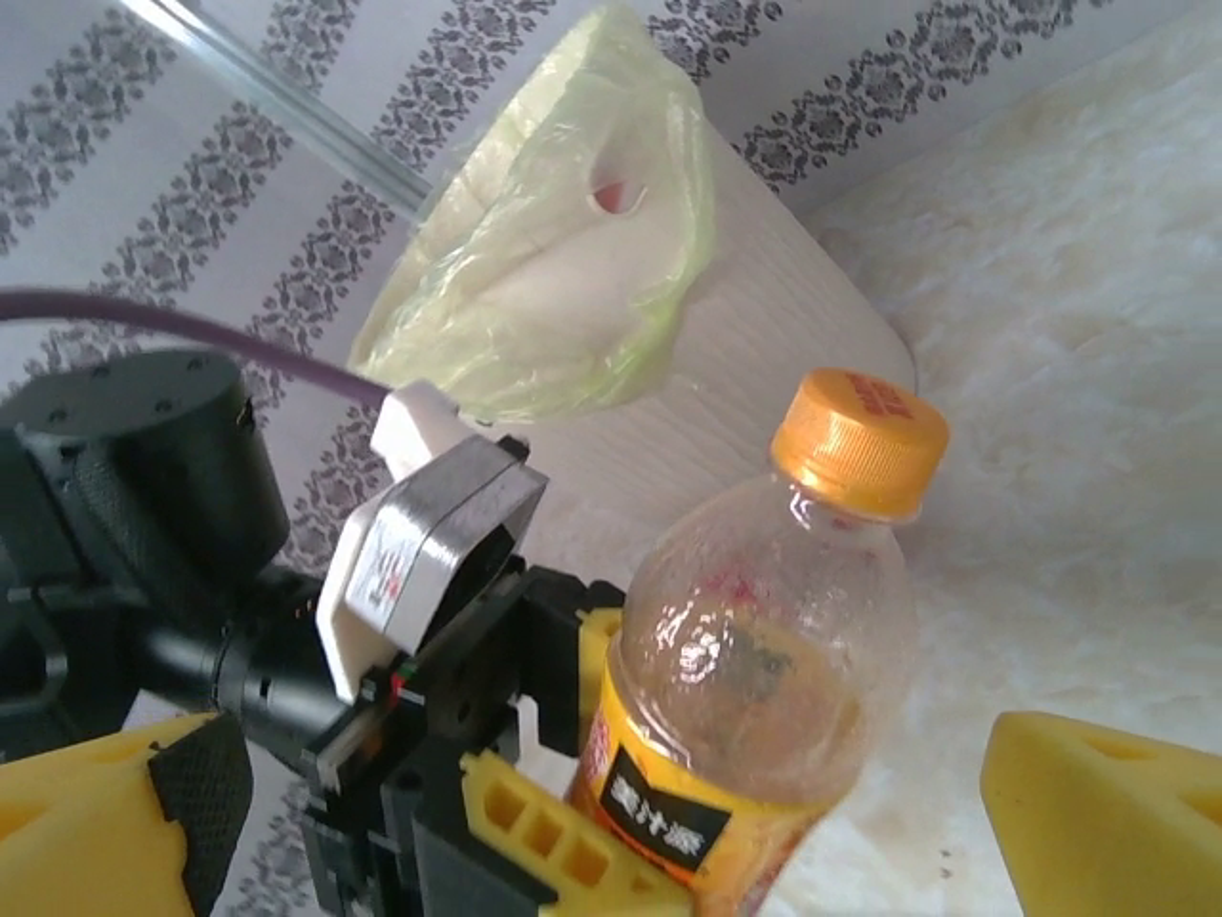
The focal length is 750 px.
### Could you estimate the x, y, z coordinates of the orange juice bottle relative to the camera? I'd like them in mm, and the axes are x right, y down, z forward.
(30, 38, 152)

